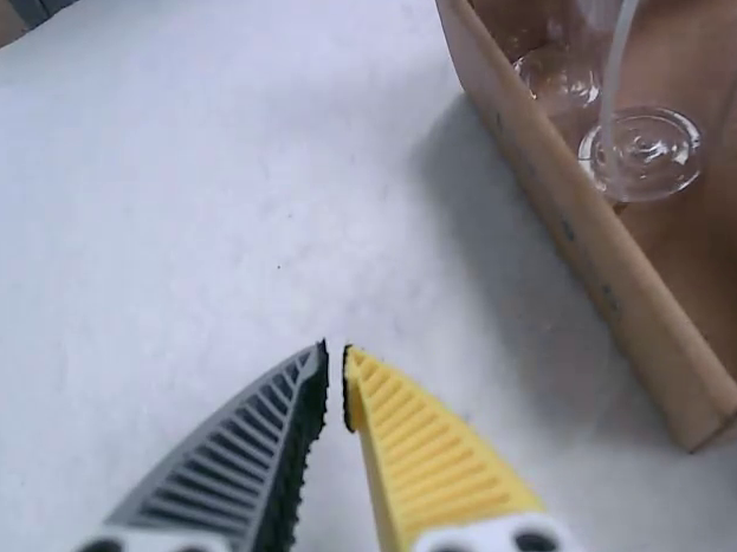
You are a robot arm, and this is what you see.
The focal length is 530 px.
As the crow flies, the surface at (77, 47) to the surface at (693, 241) is 39cm.
Of the surface at (460, 381) and the surface at (195, 179), the camera is closer to the surface at (460, 381).
Of the surface at (77, 47) and the surface at (17, 192), the one sitting further away is the surface at (77, 47).
Between the surface at (91, 332) and the surface at (693, 241), the nearer to the camera turns out to be the surface at (693, 241).
From the lens, the surface at (401, 352) is about 17cm away.
